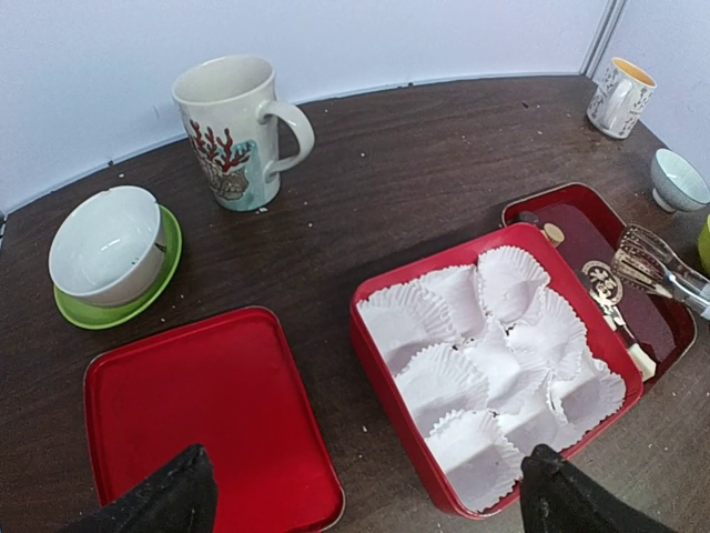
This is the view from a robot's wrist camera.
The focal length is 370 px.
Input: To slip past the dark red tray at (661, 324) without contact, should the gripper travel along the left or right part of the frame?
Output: left
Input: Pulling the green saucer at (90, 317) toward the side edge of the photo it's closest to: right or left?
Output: left
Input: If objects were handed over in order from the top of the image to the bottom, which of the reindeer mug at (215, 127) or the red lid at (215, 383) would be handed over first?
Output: the reindeer mug
